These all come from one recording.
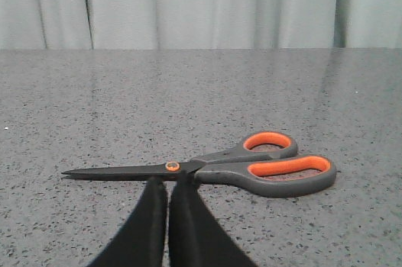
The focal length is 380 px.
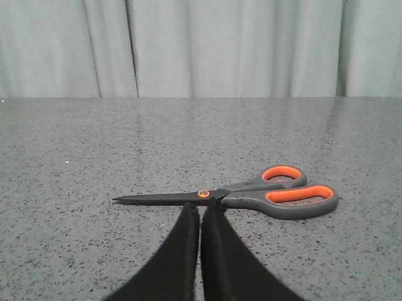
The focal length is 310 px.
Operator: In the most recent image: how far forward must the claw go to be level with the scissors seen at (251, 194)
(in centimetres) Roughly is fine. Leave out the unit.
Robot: 15
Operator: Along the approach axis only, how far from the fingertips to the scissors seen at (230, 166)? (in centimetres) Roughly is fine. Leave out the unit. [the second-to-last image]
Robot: 15
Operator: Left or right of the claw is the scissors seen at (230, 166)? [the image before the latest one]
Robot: right
